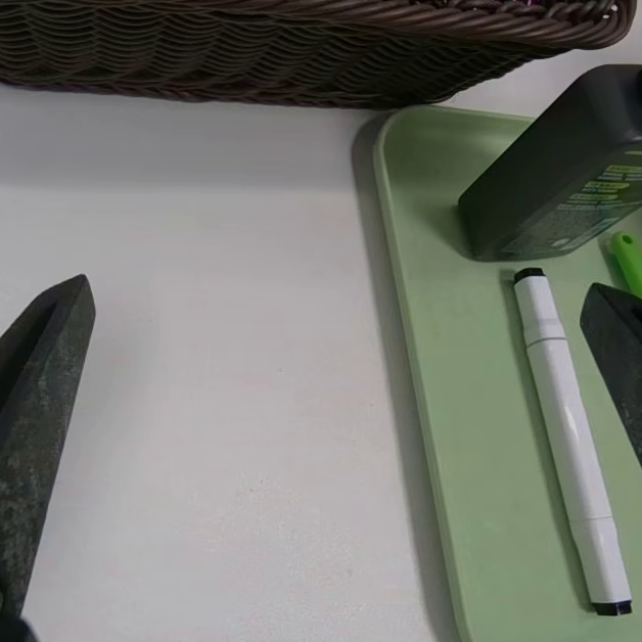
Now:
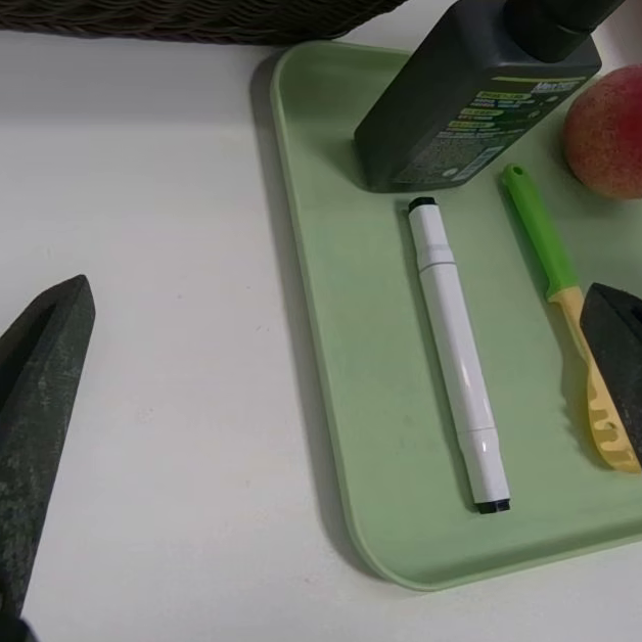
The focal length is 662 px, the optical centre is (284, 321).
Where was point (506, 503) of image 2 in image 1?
[627, 605]
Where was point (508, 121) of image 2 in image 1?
[632, 193]
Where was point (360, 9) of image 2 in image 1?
[470, 76]
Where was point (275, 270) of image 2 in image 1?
[378, 341]
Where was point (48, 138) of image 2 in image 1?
[153, 202]
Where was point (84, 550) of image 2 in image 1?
[180, 638]
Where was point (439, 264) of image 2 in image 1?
[549, 339]
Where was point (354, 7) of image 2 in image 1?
[464, 74]
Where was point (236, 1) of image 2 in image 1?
[346, 68]
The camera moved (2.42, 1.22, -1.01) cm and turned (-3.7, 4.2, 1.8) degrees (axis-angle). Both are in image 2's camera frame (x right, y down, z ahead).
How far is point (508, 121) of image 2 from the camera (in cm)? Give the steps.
Same point in image 1: (632, 193)
Lens distortion: small
Corrected for the turn = (632, 193) rotated by (3.7, -4.2, -1.8) degrees = (572, 143)
Shift in x = 572 − 508 = 64 px
Pixels from centre = 572 − 284 = 288 px
Depth = (focal length × move right − pixels from centre × move ahead) ÷ shift = (662 × 2.42 − 288 × (-1.01)) ÷ 64 = (1602.04 − (-290.88)) ÷ 64 = 1892.92 ÷ 64 = 29.6 cm
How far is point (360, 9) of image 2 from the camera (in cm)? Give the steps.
Same point in image 1: (470, 76)
Lens distortion: small
Corrected for the turn = (470, 76) rotated by (3.7, -4.2, -1.8) degrees = (414, 26)
Shift in x = 414 − 360 = 54 px
Pixels from centre = 414 − 284 = 130 px
Depth = (focal length × move right − pixels from centre × move ahead) ÷ shift = (662 × 2.42 − 130 × (-1.01)) ÷ 54 = (1602.04 − (-131.3)) ÷ 54 = 1733.34 ÷ 54 = 32.1 cm
